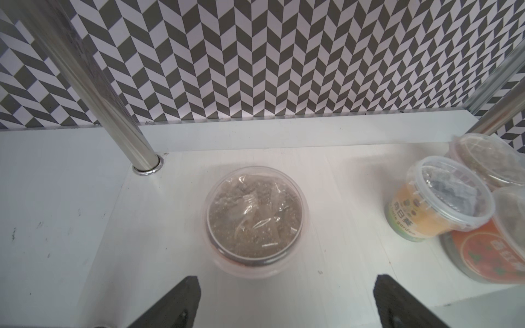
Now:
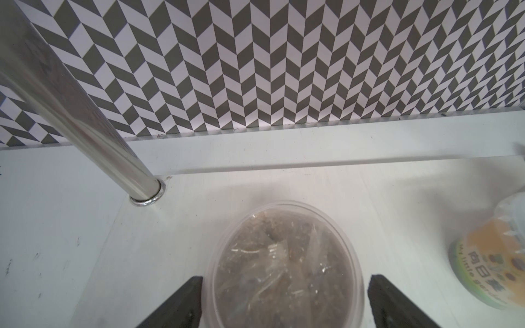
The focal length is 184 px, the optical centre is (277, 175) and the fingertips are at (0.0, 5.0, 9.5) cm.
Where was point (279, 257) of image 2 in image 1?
[253, 201]
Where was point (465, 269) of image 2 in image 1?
[392, 215]
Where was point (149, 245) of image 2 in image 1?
[153, 204]
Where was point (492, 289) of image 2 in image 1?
[406, 225]
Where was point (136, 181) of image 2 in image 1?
[140, 154]
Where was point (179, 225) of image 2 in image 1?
[177, 189]
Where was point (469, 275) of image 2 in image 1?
[394, 219]
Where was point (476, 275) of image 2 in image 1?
[397, 217]
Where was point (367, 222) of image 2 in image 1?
[327, 187]
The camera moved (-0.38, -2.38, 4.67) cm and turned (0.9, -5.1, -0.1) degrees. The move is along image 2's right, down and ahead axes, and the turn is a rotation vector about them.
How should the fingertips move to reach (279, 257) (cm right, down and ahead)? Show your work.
Match in image 1: (253, 201)
Lens distortion: small
Without the rotation = (253, 201) rotated by (-0.9, 5.1, 0.1) degrees = (269, 204)
Shift in y = 204 − 257 = -53 px
Pixels from centre = 204 − 175 = 29 px
Depth = (focal length × move down − pixels from centre × move ahead) / shift = (184 × (-2.38) − 29 × 4.67) / (-53) = (-437.92 − 135.43) / (-53) = -573.35 / (-53) = 10.8 cm
Right of the camera ≈ 0.1 cm
Down from the camera ≈ 4.5 cm
Offset = (right, down, depth) − fingertips = (0.1, 4.5, 10.8) − (0.0, 5.0, 9.5) = (0.1, -0.5, 1.3) cm
Between the fingers? maybe
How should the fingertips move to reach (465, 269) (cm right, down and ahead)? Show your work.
Match in image 1: (392, 215)
Lens distortion: small
Without the rotation = (392, 215) rotated by (-0.9, 5.1, 0.1) degrees = (417, 221)
Shift in x = 417 − 465 = -48 px
Pixels from centre = 417 − 277 = 140 px
Depth = (focal length × move right − pixels from centre × move ahead) / shift = (184 × (-0.38) − 140 × 4.67) / (-48) = (-69.92 − 653.8) / (-48) = -723.72 / (-48) = 15.1 cm
Right of the camera ≈ 15.4 cm
Down from the camera ≈ 7.3 cm
Offset = (right, down, depth) − fingertips = (15.4, 7.3, 15.1) − (0.0, 5.0, 9.5) = (15.4, 2.3, 5.6) cm
Between the fingers? no
